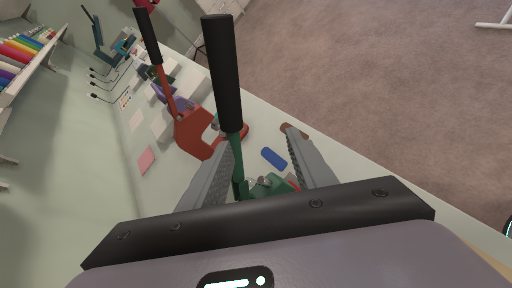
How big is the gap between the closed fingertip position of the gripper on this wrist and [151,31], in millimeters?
382

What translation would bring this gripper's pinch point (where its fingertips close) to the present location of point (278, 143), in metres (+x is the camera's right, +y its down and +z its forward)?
(0.062, -0.003, 0.378)

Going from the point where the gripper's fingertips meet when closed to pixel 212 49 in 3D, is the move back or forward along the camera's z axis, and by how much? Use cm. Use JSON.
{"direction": "back", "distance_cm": 2.7}

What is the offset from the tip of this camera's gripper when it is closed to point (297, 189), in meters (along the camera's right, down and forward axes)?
(0.088, 0.098, 0.242)

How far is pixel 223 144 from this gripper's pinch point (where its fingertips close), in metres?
0.03

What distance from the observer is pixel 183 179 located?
735mm

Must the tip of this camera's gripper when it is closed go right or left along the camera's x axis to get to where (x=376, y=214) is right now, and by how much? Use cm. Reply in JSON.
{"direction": "right", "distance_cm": 3.2}

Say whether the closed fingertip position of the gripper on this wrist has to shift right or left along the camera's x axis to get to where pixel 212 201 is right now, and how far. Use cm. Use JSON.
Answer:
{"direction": "left", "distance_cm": 2.8}

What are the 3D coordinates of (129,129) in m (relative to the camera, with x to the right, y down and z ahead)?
(-0.789, -0.090, 1.221)

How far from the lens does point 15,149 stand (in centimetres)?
67.3

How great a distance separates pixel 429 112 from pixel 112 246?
60.55 inches

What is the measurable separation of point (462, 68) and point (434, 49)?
21.8cm

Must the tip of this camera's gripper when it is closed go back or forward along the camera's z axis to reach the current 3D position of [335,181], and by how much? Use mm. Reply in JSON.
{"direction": "back", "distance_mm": 95}

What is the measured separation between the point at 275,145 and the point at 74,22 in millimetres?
3241

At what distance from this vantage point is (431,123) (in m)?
1.12

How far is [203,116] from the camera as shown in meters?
0.56

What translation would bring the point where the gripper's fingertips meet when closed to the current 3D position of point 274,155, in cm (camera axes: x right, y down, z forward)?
(4.9, 3.1, 36.4)
